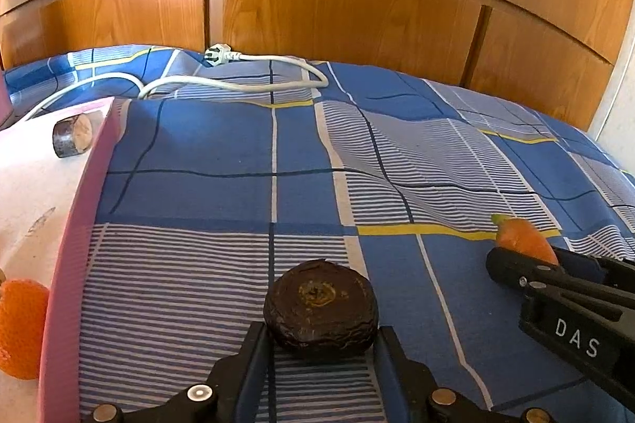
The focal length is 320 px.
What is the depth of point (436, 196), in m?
0.206
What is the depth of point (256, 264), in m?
0.148
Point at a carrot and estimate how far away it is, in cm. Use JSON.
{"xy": [523, 240], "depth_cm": 15.1}
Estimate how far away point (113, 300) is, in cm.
12.1
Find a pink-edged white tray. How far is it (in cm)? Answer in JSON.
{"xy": [71, 261], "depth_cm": 10.8}
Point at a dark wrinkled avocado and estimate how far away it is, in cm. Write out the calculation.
Position in the image: (322, 311)
Opposite edges: (263, 308), (378, 308)
Span in pixels = 378 − 263 = 115 px
Actual span ≈ 4.3 cm
Depth = focal length × actual span / span in pixels = 320 × 4.3 / 115 = 12.0 cm
